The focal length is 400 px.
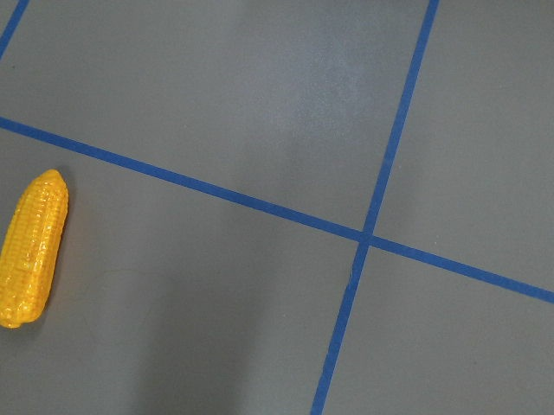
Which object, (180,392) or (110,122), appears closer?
(180,392)

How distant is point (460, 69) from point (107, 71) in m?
0.354

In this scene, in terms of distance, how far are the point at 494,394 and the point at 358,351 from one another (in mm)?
128

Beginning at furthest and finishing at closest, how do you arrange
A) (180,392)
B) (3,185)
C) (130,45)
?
(130,45) → (3,185) → (180,392)

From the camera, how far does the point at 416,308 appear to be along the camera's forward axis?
368 mm

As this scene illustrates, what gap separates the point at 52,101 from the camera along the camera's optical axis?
0.387 m

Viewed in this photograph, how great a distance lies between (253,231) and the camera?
37.4cm

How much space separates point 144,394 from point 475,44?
467mm

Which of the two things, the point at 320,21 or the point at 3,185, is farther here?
the point at 320,21

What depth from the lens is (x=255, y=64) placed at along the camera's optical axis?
1.314ft

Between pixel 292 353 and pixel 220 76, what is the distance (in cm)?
27.3

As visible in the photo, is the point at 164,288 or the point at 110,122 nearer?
the point at 164,288

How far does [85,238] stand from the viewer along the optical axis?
0.368m

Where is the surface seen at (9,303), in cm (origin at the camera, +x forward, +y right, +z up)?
(31.7, -21.3, -7.7)

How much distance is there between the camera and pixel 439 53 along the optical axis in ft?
1.343

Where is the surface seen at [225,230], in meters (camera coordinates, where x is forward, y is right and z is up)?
(0.373, -0.048, -0.023)

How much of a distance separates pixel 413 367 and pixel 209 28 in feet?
1.251

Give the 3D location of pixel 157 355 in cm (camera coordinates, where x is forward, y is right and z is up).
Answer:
(35.4, -10.6, -13.3)

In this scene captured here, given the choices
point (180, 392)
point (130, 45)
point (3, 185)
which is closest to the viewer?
point (180, 392)

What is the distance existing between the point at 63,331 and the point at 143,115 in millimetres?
211

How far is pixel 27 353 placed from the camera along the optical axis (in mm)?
350

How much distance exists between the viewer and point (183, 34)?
0.403m

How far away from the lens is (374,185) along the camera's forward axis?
0.385 metres
